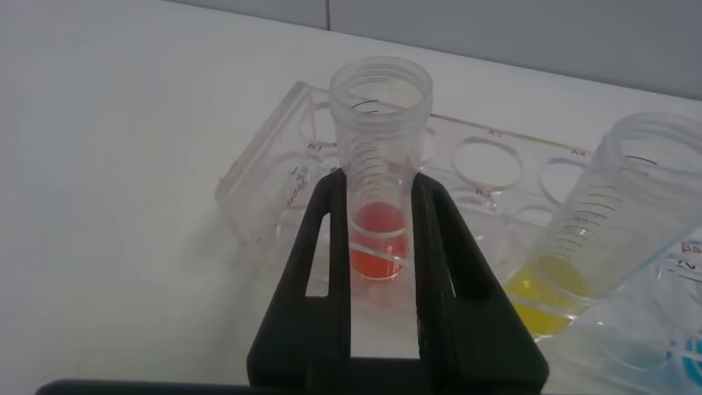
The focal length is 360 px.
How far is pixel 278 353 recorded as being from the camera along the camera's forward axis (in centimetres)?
6.8

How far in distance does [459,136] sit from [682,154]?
0.174 m

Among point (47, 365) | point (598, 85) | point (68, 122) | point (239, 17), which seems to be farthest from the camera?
point (239, 17)

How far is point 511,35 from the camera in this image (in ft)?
0.984

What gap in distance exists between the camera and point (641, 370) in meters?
0.161

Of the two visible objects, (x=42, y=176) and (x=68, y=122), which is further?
(x=68, y=122)

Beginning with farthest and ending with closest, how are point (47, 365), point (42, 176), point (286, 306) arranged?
1. point (42, 176)
2. point (47, 365)
3. point (286, 306)

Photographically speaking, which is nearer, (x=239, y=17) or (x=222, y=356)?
(x=222, y=356)

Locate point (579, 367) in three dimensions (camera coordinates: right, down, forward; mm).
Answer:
(109, 78, 165)

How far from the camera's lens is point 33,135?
10.44 inches

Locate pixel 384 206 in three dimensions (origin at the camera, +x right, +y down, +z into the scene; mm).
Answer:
(14, 2, 137)

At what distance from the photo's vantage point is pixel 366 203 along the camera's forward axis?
0.443 ft

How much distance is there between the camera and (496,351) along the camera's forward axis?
0.222 ft

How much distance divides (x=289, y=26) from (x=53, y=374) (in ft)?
1.088

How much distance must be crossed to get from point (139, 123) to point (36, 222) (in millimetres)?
96

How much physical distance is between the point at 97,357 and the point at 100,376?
0.010 metres

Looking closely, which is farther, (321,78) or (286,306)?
(321,78)

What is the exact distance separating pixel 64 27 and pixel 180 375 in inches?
15.14

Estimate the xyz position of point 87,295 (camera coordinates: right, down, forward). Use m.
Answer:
(-0.141, 0.051, 0.190)

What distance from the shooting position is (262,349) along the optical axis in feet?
0.226

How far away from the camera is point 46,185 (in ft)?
0.774

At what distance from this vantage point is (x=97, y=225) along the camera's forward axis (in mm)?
217

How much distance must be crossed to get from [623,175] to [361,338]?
0.131 meters
